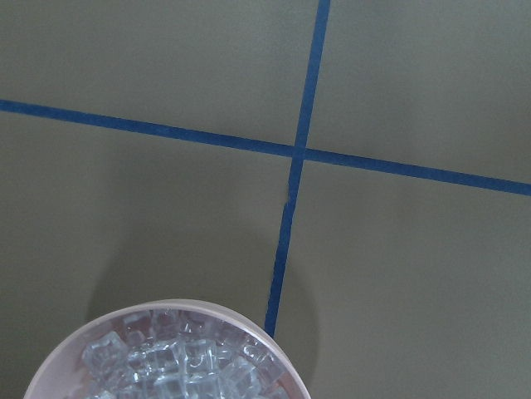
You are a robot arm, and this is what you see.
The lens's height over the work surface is 34.2 centimeters.
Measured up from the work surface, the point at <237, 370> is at 6.3 centimeters.
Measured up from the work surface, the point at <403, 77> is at 0.0 centimeters.
